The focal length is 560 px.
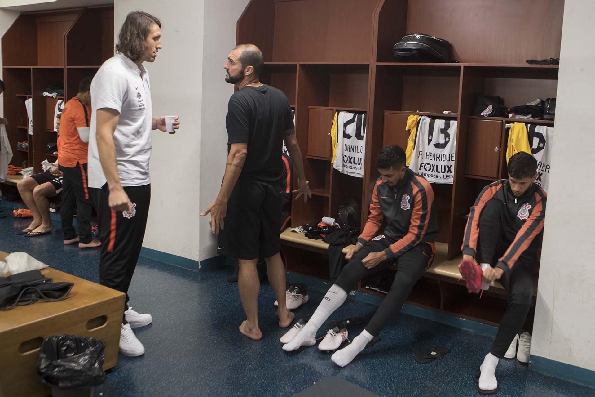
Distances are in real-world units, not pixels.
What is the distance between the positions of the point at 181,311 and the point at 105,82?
153 cm

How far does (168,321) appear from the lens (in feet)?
10.5

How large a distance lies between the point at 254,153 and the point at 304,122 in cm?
123

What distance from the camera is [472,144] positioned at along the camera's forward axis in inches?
134

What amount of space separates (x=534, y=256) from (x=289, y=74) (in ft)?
7.77

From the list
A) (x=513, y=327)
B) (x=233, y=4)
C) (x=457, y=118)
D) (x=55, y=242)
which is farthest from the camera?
(x=55, y=242)

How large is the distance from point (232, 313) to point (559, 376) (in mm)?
1802

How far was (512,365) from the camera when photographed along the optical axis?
283 centimetres

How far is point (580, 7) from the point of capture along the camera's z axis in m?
2.46

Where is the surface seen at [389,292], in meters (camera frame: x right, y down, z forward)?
(0.48, 0.49, 2.90)

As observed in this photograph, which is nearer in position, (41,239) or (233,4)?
(233,4)

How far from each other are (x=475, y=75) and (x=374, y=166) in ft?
2.73

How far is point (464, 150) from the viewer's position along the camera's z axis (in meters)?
3.40

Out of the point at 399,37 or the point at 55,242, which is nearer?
the point at 399,37

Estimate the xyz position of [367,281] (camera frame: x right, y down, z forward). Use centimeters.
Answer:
(46, 54, 365)

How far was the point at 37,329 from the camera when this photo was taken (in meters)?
2.13

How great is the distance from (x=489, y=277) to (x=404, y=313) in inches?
34.4

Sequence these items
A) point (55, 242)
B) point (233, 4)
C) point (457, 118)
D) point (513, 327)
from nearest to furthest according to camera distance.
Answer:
point (513, 327) < point (457, 118) < point (233, 4) < point (55, 242)

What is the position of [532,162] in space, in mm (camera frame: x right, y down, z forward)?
(1157, -176, 2740)

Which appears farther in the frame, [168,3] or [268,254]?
[168,3]

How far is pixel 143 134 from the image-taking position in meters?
2.63

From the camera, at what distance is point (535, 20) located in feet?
11.1

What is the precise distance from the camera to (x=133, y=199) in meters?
2.61
